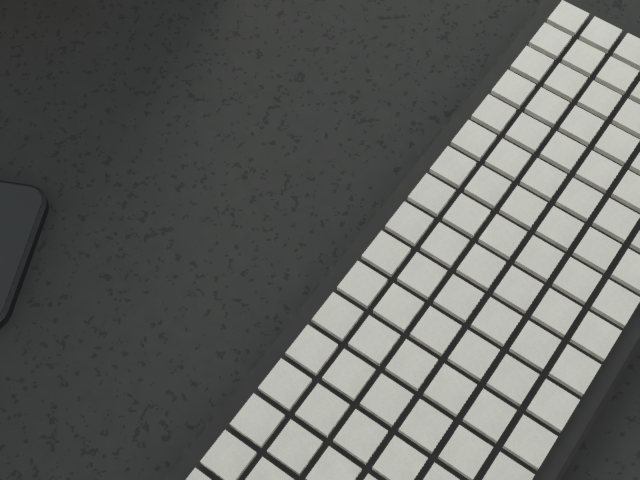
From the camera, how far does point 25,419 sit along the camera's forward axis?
399mm

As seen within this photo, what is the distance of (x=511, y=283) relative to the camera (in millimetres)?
413

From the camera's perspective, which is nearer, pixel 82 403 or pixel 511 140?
pixel 82 403

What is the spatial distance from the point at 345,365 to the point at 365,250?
0.057m

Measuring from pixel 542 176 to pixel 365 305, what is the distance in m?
0.107

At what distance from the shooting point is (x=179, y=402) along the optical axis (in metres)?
0.403

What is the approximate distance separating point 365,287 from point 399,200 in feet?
0.162

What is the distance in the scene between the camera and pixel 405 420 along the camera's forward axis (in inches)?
15.07

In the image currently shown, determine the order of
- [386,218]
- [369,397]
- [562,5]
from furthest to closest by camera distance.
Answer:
[562,5] > [386,218] > [369,397]

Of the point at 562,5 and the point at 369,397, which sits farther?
the point at 562,5

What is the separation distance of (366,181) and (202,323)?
107 millimetres

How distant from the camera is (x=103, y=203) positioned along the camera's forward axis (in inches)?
17.76

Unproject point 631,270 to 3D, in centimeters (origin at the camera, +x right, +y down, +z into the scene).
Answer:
(13.8, 1.4, 41.7)

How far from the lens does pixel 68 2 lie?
0.513m

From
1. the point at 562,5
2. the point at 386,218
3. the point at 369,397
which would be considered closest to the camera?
the point at 369,397

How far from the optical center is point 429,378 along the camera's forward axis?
0.395 metres

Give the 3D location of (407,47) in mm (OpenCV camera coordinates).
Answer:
(46, -102, 499)

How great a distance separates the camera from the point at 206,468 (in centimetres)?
37.6

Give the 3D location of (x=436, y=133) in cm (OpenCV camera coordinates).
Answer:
(5.8, -5.3, 47.3)

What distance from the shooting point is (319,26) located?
506 mm

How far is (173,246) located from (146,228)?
17mm

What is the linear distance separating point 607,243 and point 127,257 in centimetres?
21.9
